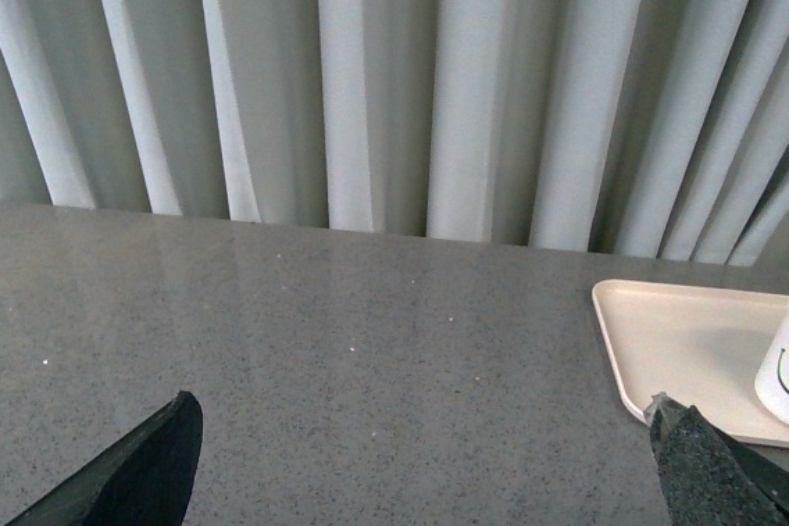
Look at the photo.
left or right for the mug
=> Right.
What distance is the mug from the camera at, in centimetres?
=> 41.4 cm.
